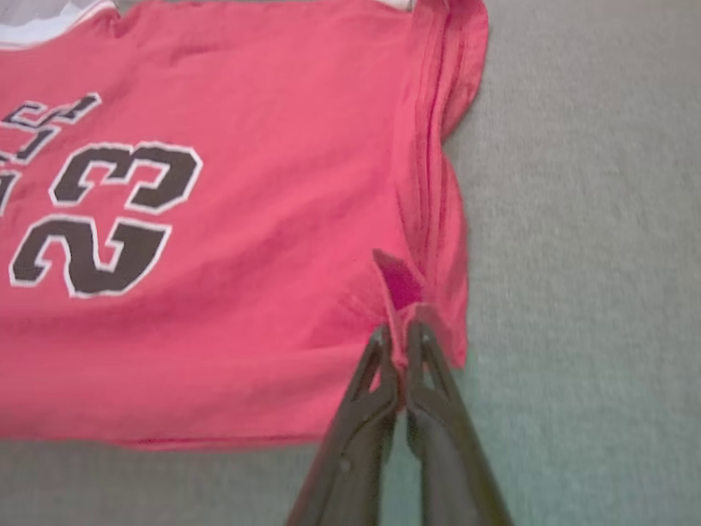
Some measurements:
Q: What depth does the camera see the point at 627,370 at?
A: 0.156 meters
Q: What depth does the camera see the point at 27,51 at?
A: 0.329 meters
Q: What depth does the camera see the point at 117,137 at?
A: 0.259 meters
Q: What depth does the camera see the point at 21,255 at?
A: 0.222 meters
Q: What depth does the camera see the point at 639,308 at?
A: 0.167 meters
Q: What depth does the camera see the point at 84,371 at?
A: 0.177 meters
